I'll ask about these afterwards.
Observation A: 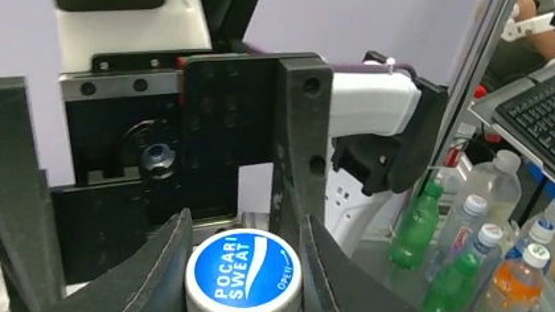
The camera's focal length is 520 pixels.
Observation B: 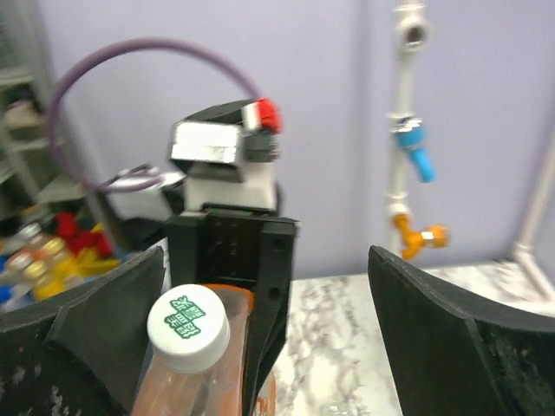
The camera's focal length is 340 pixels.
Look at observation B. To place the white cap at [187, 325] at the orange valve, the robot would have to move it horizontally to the right in the image.
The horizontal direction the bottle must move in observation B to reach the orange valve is right.
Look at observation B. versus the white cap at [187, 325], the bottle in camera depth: farther
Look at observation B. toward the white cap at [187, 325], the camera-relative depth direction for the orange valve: closer
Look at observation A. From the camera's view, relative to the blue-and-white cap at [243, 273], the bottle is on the right.
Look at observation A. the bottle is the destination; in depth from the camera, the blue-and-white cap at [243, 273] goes farther
